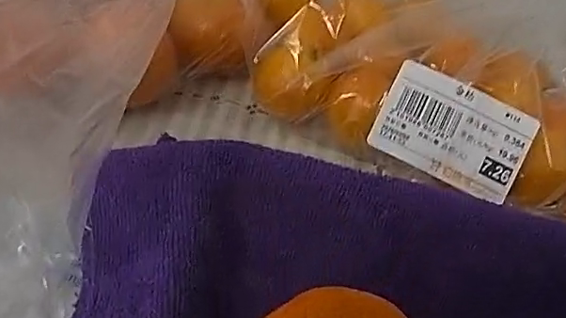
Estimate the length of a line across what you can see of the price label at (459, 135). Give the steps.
Actual size ≈ 5.7 cm
Endpoints: (384, 98), (522, 166)
Size in pixels = √((522 − 384)² + (166 − 98)²) = 154 px
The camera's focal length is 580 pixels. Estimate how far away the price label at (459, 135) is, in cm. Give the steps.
Depth = focal length × actual size / size in pixels = 580 × 5.7 / 154 = 21.5 cm
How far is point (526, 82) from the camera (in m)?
0.222
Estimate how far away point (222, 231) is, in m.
0.147
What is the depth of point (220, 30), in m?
0.216
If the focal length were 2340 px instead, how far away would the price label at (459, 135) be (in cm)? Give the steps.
Depth = focal length × actual size / size in pixels = 2340 × 5.7 / 154 = 86.6 cm
